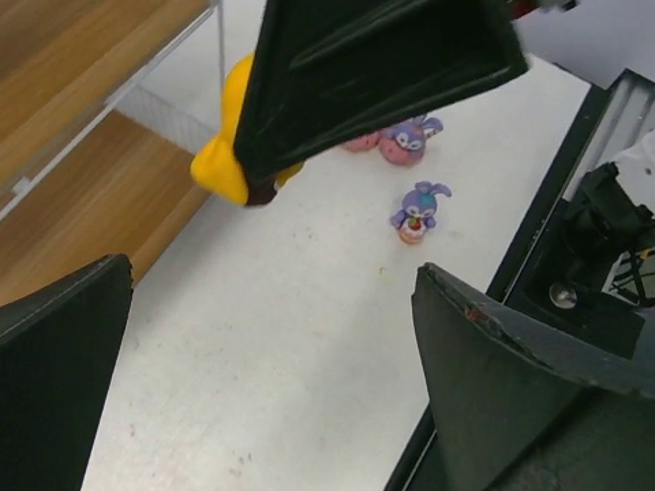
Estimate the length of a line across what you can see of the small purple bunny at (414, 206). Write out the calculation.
Physical size ≈ 4.4 cm
Edge pixels: (402, 199), (435, 220)
Size in pixels = √((435 − 402)² + (220 − 199)²) = 39 px
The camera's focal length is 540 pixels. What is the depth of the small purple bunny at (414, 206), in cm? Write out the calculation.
Depth = focal length × physical size ÷ size in pixels = 540 × 4.4 ÷ 39 = 60.9 cm
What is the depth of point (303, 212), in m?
0.607
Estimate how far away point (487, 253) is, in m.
0.601
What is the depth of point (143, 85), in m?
0.677
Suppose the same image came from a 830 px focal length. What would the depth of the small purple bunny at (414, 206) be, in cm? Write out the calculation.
Depth = focal length × physical size ÷ size in pixels = 830 × 4.4 ÷ 39 = 93.6 cm
